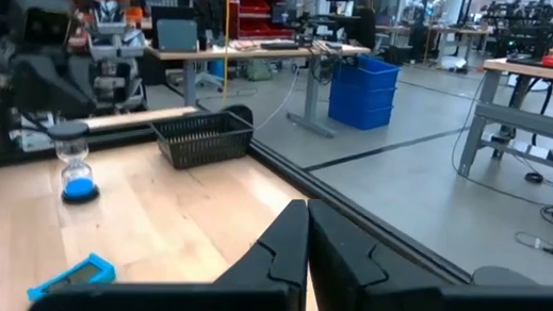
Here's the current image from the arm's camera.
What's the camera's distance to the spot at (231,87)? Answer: 13.9 ft
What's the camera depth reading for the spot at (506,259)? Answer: 5.7 ft
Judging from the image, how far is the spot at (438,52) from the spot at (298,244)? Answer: 21.4 ft
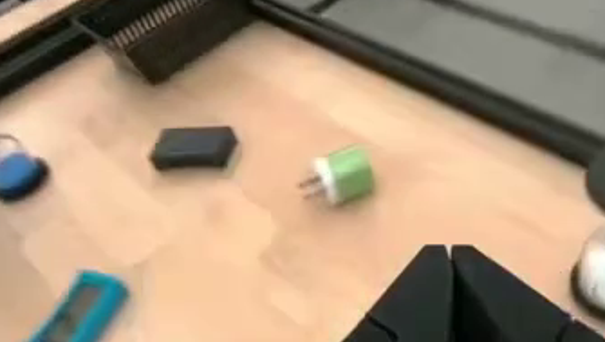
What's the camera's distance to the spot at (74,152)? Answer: 1.8 ft
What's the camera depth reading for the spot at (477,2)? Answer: 6.7 ft
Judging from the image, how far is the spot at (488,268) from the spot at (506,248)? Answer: 1.0 ft
